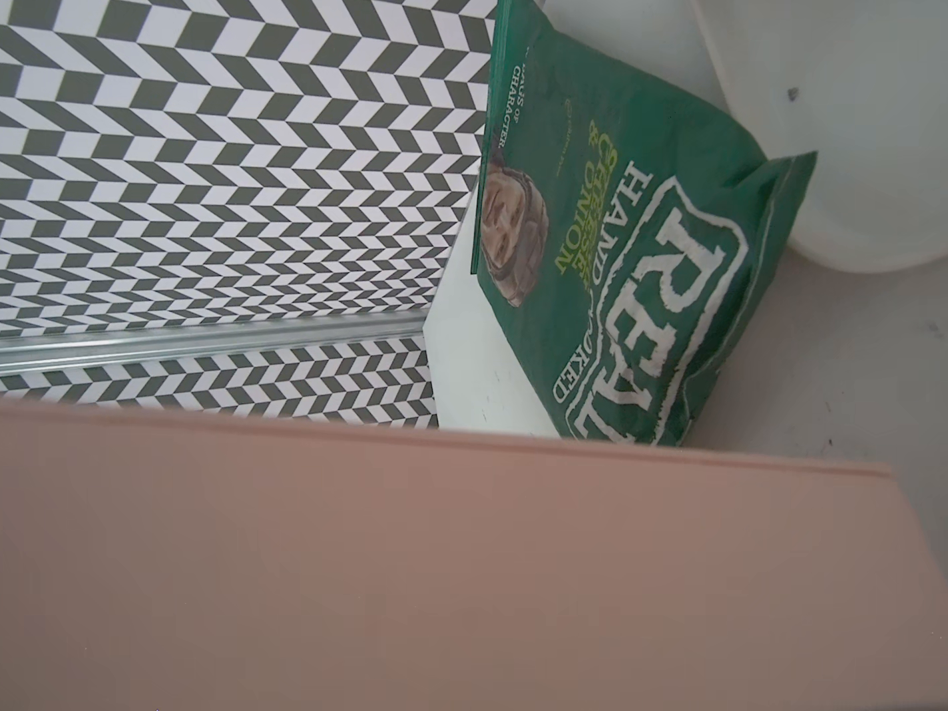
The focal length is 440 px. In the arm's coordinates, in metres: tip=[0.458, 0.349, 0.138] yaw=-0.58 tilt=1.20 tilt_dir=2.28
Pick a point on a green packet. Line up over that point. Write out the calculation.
Green packet: pixel (638, 207)
Spot straight below the gripper: (854, 470)
Offset right in the picture ~ -0.075 m
Offset up in the picture ~ 0.078 m
Picture right, in the arm's axes = (cos(yaw), sin(yaw)) = (cos(-0.58), sin(-0.58)) = (0.836, -0.548)
Picture up, in the arm's axes = (-sin(yaw), cos(yaw)) = (0.548, 0.836)
Move = offset right * picture right + offset up * picture up = -0.075 * (0.836, -0.548) + 0.078 * (0.548, 0.836) = (-0.020, 0.106) m
Target = tip + move = (0.458, 0.349) + (-0.020, 0.106) = (0.438, 0.455) m
Distance to move = sqrt((-0.020)**2 + 0.106**2) = 0.108 m
Already lined up (within 0.02 m)? 0.108 >= 0.02, so no
